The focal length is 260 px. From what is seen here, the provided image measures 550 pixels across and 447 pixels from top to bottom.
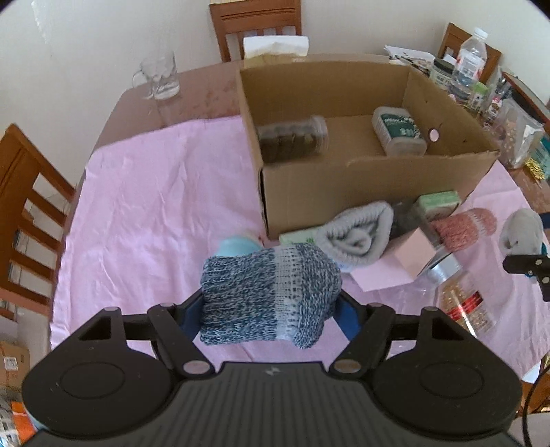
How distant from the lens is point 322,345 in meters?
0.215

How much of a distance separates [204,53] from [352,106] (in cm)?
89.1

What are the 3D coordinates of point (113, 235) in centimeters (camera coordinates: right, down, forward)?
(-20.2, 0.4, 28.1)

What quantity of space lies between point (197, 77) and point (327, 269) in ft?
1.930

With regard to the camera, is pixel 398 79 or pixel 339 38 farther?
pixel 339 38

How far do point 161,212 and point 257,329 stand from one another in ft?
0.751

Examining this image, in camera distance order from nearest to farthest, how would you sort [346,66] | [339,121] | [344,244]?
1. [344,244]
2. [346,66]
3. [339,121]

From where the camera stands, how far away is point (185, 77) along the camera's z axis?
1.719 feet

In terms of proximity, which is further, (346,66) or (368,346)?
(346,66)

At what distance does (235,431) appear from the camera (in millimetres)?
39

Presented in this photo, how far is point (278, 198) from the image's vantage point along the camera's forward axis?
215 millimetres

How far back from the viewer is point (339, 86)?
33.8 cm

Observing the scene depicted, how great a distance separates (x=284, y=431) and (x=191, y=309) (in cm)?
8.5

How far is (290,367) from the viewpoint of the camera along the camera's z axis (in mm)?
60

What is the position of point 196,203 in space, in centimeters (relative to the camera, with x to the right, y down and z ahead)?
(-9.3, -3.5, 30.2)

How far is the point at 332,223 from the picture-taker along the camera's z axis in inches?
7.69

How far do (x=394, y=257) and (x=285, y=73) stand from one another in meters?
0.285

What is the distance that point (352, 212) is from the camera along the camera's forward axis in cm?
19.7

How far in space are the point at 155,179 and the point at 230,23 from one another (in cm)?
88.6

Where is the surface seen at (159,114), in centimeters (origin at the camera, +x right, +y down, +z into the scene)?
(-22.5, -23.4, 43.6)

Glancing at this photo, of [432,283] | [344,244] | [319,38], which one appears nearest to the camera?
[344,244]

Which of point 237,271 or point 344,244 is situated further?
point 344,244

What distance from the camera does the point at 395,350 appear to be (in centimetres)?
20.3
